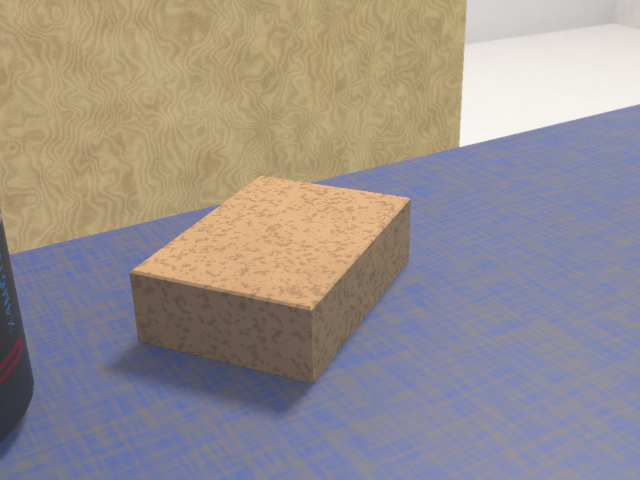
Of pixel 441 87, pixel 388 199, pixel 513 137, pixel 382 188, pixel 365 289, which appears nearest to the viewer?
pixel 365 289

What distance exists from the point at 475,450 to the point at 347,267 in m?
0.075

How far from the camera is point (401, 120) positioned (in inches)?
30.45

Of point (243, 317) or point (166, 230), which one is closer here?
point (243, 317)

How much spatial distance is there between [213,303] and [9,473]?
0.258ft

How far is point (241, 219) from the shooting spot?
32.7 cm

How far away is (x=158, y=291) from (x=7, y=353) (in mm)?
57

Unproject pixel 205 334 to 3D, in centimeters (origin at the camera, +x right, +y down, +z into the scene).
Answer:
(-3.8, 3.1, 28.9)

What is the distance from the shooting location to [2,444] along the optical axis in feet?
0.837

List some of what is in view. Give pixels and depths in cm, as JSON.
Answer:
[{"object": "box", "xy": [273, 276], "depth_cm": 28.5}]

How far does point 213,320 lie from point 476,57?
10.162ft

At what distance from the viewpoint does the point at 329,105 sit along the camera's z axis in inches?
28.68

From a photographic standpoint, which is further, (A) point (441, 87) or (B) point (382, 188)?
(A) point (441, 87)

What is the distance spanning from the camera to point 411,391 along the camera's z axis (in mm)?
275

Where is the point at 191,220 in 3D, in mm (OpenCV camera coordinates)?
(-58, -9, 397)

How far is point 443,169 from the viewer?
1.470 feet

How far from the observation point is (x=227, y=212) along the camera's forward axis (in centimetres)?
33.3

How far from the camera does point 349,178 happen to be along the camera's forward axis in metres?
0.439
